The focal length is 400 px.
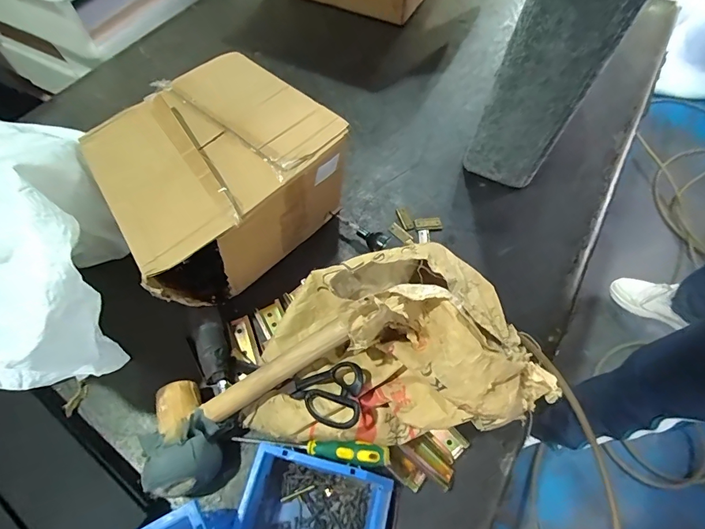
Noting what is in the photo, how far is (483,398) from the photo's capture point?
40.5cm

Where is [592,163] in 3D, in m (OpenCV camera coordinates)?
(0.527, -0.222, 0.872)

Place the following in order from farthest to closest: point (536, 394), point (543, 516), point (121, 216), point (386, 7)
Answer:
point (386, 7)
point (543, 516)
point (121, 216)
point (536, 394)

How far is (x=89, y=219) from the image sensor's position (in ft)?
1.99

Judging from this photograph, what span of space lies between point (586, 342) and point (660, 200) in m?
0.65

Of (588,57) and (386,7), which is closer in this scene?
(588,57)

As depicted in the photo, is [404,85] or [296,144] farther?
[404,85]

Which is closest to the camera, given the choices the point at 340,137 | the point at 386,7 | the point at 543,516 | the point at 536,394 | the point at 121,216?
the point at 536,394

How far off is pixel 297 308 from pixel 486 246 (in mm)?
394

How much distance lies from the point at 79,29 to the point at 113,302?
668 mm

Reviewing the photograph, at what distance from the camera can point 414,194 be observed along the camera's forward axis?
0.81 m

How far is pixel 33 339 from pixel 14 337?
30 millimetres

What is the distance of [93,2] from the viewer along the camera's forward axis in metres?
1.00

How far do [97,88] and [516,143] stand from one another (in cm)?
100.6

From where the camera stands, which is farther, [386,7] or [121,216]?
[386,7]

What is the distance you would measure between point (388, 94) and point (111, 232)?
2.245 feet

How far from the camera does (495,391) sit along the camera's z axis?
410mm

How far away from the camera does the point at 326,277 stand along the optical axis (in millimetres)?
554

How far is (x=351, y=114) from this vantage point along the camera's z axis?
0.92 meters

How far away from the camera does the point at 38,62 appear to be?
45.76 inches

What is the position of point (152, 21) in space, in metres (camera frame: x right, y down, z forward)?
(-0.552, -0.670, 1.095)

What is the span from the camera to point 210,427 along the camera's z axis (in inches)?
20.76

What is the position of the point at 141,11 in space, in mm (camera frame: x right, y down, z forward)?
(-583, -698, 1098)
